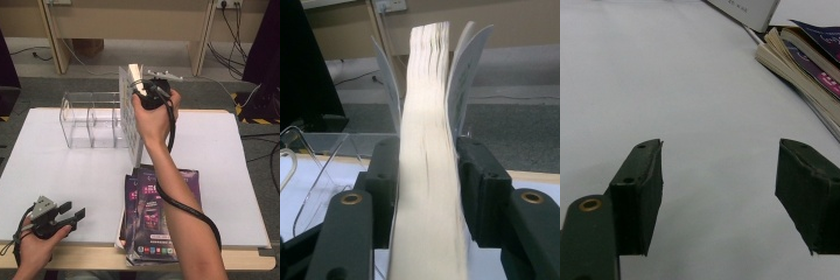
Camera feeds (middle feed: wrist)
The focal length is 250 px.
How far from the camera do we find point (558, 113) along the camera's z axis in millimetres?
1440

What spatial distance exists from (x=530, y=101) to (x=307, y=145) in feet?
4.844

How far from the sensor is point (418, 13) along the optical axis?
1372mm

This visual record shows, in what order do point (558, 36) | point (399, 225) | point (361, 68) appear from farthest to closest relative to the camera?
1. point (361, 68)
2. point (558, 36)
3. point (399, 225)

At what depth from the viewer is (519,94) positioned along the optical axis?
1.630m

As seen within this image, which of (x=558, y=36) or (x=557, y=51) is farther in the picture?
(x=557, y=51)

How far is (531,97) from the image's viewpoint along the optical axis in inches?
62.35

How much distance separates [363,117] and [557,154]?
117.5 centimetres

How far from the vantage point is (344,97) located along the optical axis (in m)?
1.991

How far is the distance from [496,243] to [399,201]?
1.29 inches

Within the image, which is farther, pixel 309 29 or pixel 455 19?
pixel 455 19

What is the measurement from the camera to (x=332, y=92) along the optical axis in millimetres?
1417

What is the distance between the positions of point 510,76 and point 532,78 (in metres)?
0.144

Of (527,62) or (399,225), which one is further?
(527,62)

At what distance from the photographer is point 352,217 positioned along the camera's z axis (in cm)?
6.2

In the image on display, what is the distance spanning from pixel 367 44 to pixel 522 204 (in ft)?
5.532

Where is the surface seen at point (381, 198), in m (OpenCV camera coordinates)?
(-0.012, 0.018, 0.075)

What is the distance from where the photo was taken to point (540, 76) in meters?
1.729

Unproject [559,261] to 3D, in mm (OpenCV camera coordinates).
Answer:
(27, 24, 51)

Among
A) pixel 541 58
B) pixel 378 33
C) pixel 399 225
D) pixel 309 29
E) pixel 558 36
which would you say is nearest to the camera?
pixel 399 225

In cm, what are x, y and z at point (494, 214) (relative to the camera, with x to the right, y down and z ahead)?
(2.2, 2.2, 7.7)

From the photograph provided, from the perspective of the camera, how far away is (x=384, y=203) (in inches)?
2.96

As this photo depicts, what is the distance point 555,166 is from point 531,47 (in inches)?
48.32
